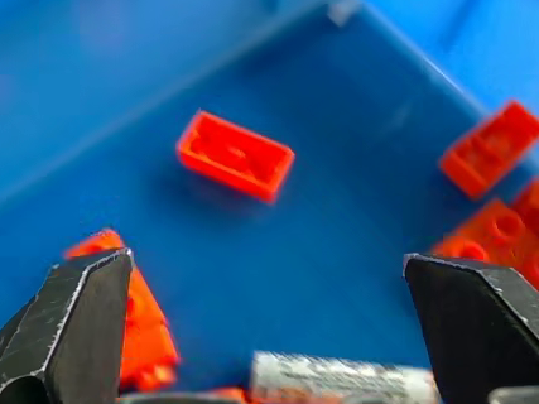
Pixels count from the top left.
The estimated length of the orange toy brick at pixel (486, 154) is 1.4 in.
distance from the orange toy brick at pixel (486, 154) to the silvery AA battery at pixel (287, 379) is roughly 4.1 in
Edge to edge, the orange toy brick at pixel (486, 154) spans 0.7 in.
